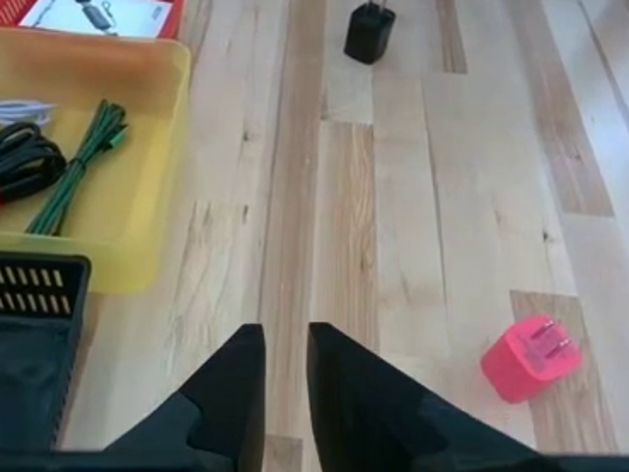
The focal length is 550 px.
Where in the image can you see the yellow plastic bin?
[138, 196]

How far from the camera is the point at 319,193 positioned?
41.6 cm

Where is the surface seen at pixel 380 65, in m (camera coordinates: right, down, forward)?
(0.058, -0.154, 0.517)

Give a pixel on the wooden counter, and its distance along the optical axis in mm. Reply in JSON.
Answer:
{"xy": [461, 196], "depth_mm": 433}

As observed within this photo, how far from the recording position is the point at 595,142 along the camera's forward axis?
0.487 meters

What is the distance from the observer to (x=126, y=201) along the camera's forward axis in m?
0.384

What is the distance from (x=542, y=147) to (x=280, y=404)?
0.308m

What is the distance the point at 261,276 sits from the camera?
36.6 centimetres

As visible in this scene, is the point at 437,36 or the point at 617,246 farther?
the point at 437,36

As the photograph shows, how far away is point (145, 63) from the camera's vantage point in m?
0.409

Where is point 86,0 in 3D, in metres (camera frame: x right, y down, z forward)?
(-0.200, -0.206, 0.464)

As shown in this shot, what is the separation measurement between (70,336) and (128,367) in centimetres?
5.7

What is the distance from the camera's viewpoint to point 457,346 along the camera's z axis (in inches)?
14.01

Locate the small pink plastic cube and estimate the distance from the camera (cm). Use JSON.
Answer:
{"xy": [525, 358], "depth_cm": 31.4}

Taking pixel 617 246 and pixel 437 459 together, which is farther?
pixel 617 246

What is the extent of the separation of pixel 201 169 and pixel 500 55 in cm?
31.1

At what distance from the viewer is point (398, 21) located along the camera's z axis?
0.562 m

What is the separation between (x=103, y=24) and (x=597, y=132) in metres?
0.423

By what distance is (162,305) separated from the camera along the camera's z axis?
34.2 cm

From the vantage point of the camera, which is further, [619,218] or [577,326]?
[619,218]
